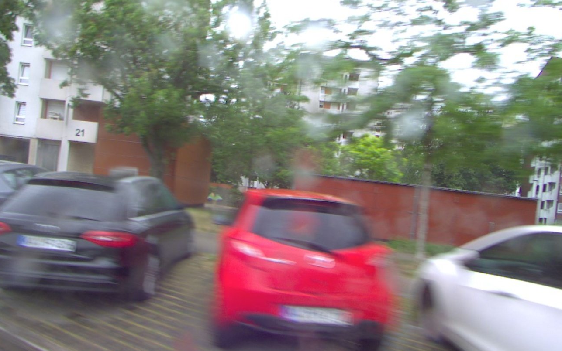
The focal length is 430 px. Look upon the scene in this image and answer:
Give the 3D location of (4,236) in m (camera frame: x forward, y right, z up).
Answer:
(4.22, -2.77, -0.59)

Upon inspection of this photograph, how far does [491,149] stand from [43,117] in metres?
29.7

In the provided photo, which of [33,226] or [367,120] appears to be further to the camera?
[367,120]

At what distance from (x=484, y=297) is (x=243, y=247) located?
7.09 feet

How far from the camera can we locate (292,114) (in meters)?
23.0

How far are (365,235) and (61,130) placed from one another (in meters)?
30.2

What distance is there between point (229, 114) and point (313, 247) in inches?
444

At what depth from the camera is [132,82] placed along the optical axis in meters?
12.3

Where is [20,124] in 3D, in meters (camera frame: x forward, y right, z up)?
(30.09, -18.23, 3.38)

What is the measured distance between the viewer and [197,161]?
2032 cm

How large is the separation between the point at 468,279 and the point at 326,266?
156cm

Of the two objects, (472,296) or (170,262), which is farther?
(170,262)

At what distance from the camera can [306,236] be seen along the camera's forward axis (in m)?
3.71

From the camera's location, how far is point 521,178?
8036 millimetres

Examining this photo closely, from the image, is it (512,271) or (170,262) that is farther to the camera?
(170,262)

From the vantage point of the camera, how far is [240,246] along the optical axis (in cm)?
373

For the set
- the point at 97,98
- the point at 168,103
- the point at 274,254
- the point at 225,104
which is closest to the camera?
the point at 274,254

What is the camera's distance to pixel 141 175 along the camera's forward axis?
1683cm

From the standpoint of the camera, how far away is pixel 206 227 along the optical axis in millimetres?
12903

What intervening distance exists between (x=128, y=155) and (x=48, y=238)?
13.3 meters

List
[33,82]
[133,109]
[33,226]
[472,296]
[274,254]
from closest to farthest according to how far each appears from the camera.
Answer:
[274,254] → [472,296] → [33,226] → [133,109] → [33,82]

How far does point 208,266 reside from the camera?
7415 millimetres

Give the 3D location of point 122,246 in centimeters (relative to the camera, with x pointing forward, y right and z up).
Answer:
(437, -163, -70)
